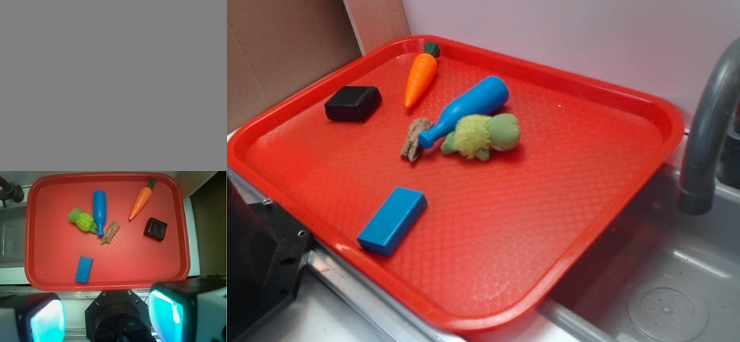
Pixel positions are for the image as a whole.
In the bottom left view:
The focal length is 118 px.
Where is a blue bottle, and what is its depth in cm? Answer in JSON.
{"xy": [100, 210], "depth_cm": 26.7}
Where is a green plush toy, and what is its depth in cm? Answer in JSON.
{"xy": [82, 221], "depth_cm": 25.8}
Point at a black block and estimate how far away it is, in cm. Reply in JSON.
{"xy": [155, 229], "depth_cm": 26.9}
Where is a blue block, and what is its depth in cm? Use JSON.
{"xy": [84, 269], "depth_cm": 26.5}
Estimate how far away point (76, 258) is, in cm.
27.9
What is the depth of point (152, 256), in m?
0.285
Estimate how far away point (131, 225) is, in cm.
28.9
